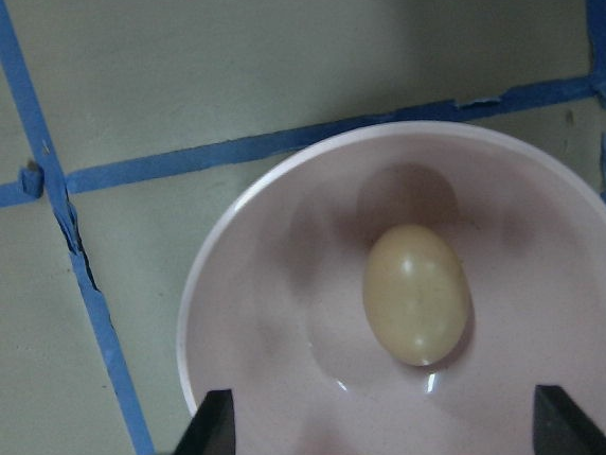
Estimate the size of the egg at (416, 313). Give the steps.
Actual size ≈ 5.6 cm
Edges: (416, 225), (416, 365)
Apparent size = 365 - 225 = 140 px
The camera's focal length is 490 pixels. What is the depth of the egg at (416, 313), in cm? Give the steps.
Depth = focal length × actual size / apparent size = 490 × 5.6 / 140 = 19.6 cm
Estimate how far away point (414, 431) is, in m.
0.22
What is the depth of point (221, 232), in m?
0.17
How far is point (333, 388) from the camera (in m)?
0.22
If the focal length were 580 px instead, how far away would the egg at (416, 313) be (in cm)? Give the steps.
Depth = focal length × actual size / apparent size = 580 × 5.6 / 140 = 23.2 cm
